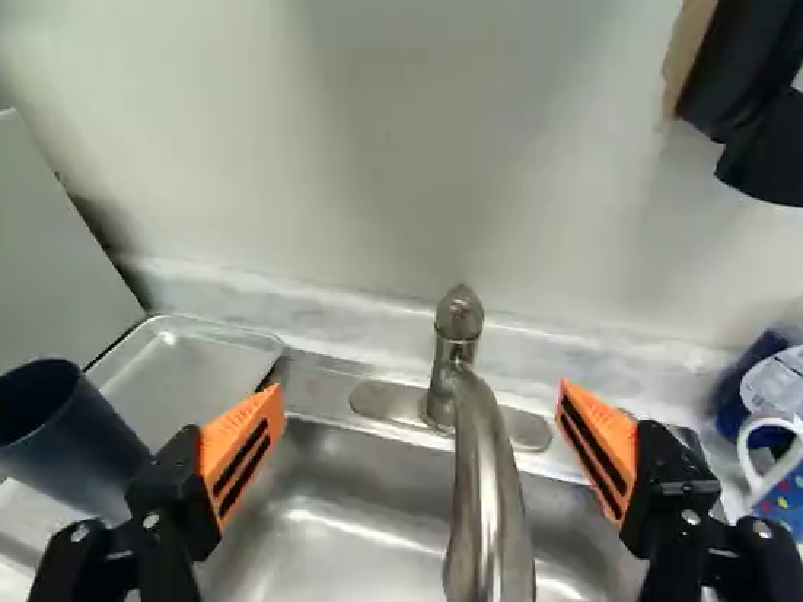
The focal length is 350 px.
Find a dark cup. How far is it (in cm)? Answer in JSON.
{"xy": [64, 429], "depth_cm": 26.4}
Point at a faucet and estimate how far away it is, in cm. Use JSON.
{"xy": [488, 579], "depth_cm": 17.4}
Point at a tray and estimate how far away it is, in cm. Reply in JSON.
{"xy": [175, 372], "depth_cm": 50.6}
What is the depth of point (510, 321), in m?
0.454
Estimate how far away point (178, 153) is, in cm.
41.4
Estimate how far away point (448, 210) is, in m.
0.386
